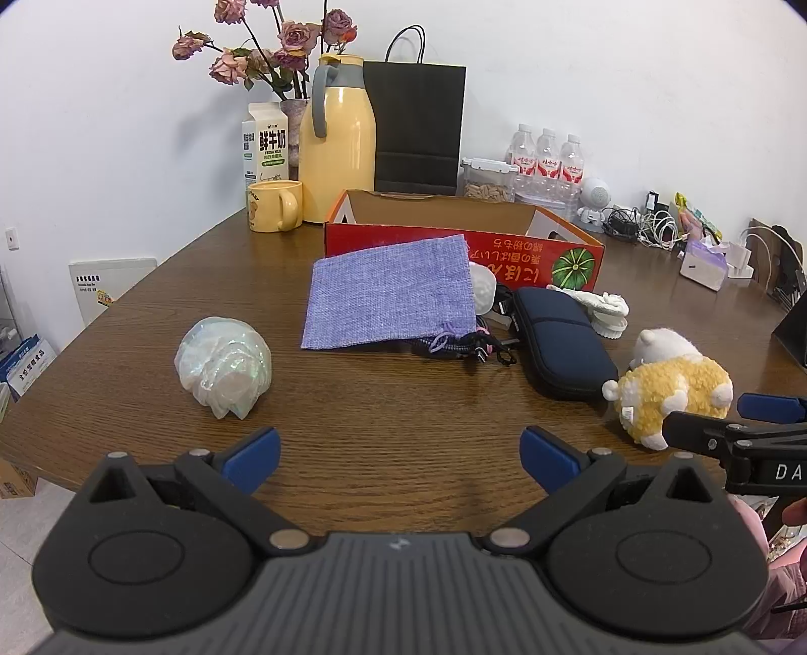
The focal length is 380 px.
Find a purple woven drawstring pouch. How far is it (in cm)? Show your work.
Position in the image: (413, 289)
Opposite edges: (309, 299), (471, 284)
Size in the image = √((471 − 309)² + (299 − 284)²) = 163 px
Actual size ≈ 14.1 cm
Distance = focal length × actual size / size in the image = 380 × 14.1 / 163 = 32.9 cm
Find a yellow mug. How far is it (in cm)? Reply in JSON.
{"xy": [276, 201], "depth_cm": 56.4}
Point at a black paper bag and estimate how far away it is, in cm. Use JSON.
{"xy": [416, 101], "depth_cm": 65.6}
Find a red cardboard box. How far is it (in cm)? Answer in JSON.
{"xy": [533, 249], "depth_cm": 39.8}
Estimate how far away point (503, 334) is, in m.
0.343
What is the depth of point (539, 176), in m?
0.781
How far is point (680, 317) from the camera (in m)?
0.423
